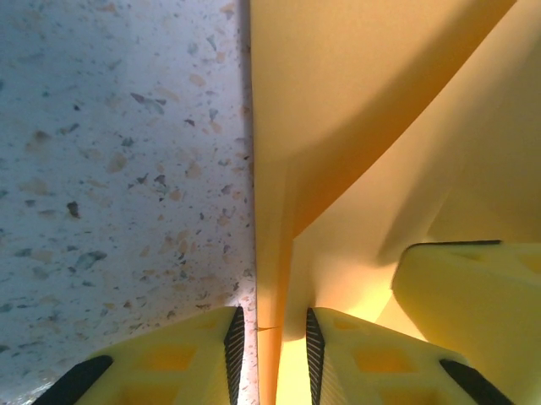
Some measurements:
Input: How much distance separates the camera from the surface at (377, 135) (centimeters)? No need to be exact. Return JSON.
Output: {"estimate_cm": 9}
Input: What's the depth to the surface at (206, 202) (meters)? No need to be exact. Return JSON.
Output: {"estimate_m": 0.08}
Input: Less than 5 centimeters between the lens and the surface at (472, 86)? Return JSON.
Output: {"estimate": false}
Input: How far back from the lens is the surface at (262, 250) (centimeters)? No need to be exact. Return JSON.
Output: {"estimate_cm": 9}
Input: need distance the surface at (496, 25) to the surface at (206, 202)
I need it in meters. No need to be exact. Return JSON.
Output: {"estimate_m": 0.10}
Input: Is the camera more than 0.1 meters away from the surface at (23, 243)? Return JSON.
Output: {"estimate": false}
